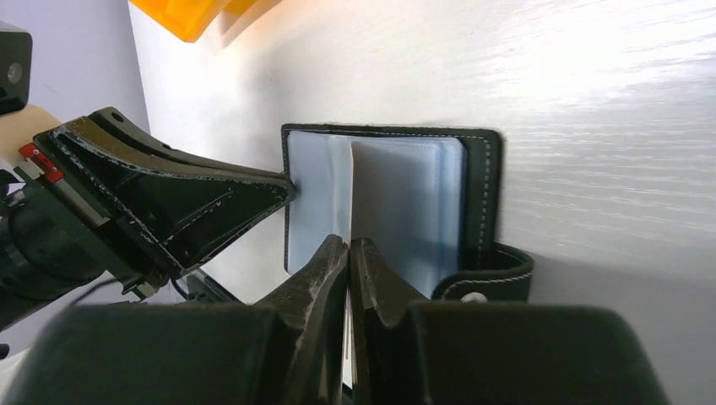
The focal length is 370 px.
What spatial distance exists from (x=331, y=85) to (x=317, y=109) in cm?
2.0

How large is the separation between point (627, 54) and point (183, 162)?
0.212m

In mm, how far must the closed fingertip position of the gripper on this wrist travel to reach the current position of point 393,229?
29

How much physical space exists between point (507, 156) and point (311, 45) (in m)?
0.133

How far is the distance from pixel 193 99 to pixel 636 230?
0.404 meters

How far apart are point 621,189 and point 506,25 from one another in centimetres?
6.2

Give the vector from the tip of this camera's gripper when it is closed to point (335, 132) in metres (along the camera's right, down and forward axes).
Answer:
(-0.008, -0.055, 0.048)

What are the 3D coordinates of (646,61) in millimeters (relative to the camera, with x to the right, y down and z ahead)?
(75, -36, 92)

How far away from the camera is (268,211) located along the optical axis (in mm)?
226

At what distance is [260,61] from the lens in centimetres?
25.7

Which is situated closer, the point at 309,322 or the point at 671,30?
the point at 309,322

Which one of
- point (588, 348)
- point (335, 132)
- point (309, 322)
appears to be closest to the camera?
point (588, 348)

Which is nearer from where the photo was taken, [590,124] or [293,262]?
[590,124]

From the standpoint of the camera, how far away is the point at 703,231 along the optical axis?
8.9 cm

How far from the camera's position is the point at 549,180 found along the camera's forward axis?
11.6 centimetres

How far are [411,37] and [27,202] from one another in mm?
221

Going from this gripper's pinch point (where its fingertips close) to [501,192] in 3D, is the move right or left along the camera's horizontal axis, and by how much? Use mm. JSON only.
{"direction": "right", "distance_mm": 55}

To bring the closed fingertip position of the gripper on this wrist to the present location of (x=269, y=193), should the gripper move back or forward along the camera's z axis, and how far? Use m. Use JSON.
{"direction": "forward", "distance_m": 0.073}

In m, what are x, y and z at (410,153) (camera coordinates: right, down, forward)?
(0.023, -0.020, 0.154)

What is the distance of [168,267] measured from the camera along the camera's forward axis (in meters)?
0.206

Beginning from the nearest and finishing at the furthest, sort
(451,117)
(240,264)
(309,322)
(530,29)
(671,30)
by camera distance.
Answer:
(309,322)
(671,30)
(530,29)
(451,117)
(240,264)

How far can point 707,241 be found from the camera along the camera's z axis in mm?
89

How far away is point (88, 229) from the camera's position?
182 mm

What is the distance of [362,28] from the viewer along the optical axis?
0.171m

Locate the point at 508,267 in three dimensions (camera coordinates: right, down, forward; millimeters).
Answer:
(55, 24, 129)

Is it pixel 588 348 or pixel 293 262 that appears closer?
pixel 588 348

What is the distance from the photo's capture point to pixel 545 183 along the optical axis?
0.386 feet
